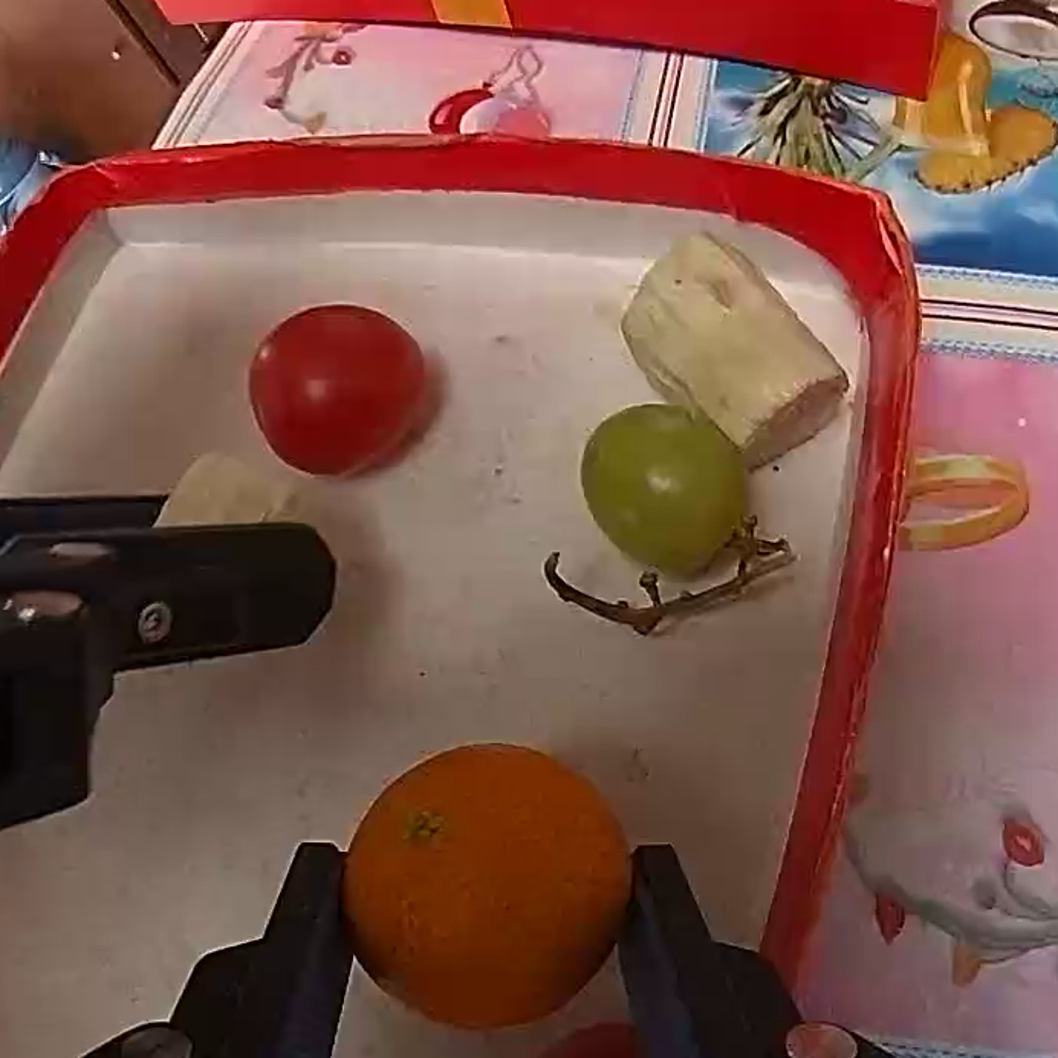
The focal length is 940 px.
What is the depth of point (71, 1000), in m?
0.161
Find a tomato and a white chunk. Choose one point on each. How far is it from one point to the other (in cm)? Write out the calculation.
Tomato: at (340, 379), depth ≈ 16.0 cm
White chunk: at (713, 332), depth ≈ 14.4 cm
Gap in the image plane ≈ 6.2 cm
Depth gap = 16.0 - 14.4 = 1.6 cm
Total distance = √(gap in the image plane² + depth gap²) = √(6.2² + 1.6²) = 6.4 cm
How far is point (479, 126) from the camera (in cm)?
22.2
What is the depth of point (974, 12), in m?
0.191
